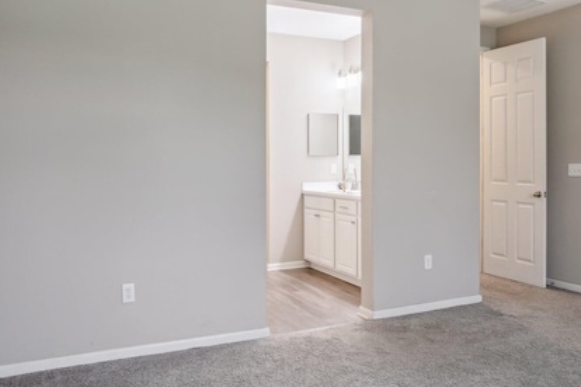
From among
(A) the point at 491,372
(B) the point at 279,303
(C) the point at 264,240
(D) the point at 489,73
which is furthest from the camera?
(D) the point at 489,73

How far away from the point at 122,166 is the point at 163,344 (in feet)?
3.60

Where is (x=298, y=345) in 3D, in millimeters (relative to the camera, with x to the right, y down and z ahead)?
(52, 947, 3305)

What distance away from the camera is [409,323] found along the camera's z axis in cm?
375

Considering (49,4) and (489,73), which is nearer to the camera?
(49,4)

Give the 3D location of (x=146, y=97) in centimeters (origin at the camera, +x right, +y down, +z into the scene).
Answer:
(-86, -58, 312)

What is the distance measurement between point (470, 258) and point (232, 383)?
2.39m

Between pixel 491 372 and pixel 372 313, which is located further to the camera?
pixel 372 313

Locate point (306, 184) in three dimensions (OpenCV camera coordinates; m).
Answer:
(0.19, -0.11, 5.84)

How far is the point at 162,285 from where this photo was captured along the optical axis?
10.5ft

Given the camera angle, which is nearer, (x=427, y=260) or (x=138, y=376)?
(x=138, y=376)

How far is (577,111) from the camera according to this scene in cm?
454

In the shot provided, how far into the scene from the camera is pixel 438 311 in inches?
159

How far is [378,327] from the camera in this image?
3.66m

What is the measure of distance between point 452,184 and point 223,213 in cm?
193

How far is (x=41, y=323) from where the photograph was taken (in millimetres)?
2951

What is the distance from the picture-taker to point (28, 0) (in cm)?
286

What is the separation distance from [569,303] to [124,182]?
3.56 meters

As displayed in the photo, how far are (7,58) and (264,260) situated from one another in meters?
1.90

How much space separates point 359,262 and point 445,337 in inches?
50.1

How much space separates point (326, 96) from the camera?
5915mm

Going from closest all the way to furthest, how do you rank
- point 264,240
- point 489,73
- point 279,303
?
point 264,240
point 279,303
point 489,73

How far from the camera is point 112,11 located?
9.94ft
